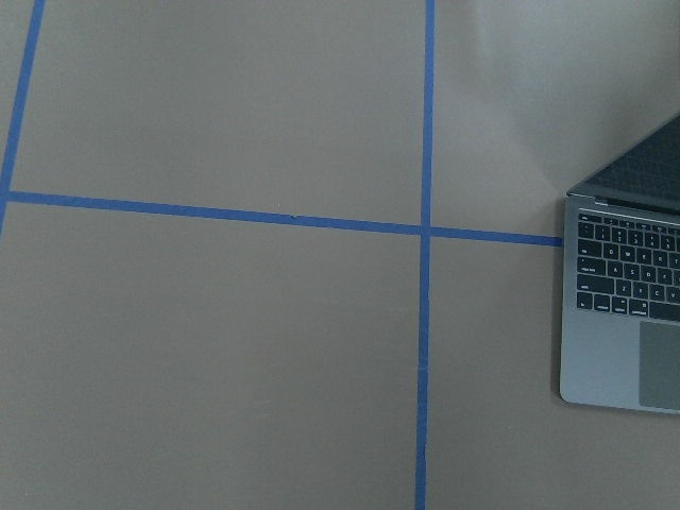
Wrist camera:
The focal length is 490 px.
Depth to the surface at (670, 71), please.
574 millimetres
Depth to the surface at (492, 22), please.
555 millimetres
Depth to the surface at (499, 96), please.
541 millimetres
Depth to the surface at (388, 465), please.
460 millimetres
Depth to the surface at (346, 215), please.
496 millimetres
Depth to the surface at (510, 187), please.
524 millimetres
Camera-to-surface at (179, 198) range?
477 millimetres
